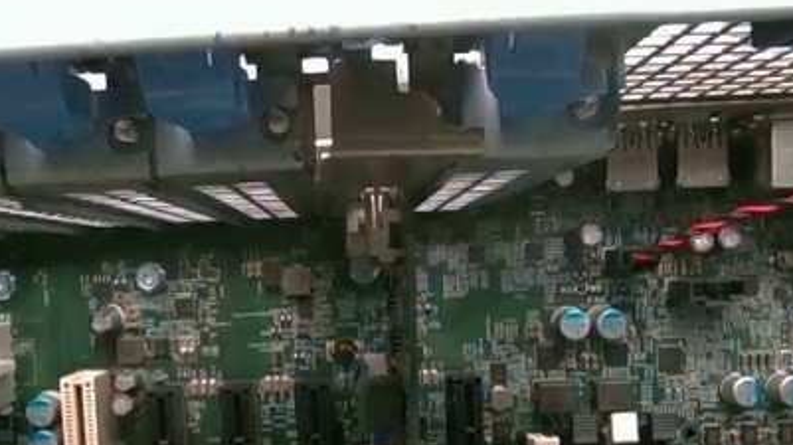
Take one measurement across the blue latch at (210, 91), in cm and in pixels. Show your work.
Actual size ≈ 1.3 cm
Opposite edges: (142, 98), (251, 87)
Size in the image = √((251 - 142)² + (98 - 87)²) = 110 px
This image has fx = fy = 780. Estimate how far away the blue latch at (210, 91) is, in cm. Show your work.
Distance = focal length × actual size / size in the image = 780 × 1.3 / 110 = 9.2 cm
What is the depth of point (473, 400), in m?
0.210
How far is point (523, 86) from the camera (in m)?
0.093
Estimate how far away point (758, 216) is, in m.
0.208
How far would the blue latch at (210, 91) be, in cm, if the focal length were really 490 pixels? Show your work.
Distance = focal length × actual size / size in the image = 490 × 1.3 / 110 = 5.8 cm
